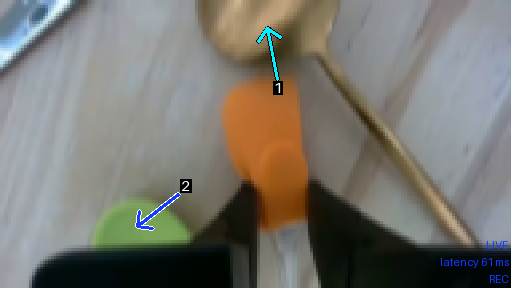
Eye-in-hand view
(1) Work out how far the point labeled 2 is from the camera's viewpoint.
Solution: Around 10.8 cm
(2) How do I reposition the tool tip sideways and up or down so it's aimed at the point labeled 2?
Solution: 6.0 cm left and 1.3 cm down
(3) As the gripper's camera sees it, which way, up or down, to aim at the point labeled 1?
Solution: Up
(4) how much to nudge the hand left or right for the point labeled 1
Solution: 0.6 cm left
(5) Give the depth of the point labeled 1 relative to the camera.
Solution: Around 9.4 cm
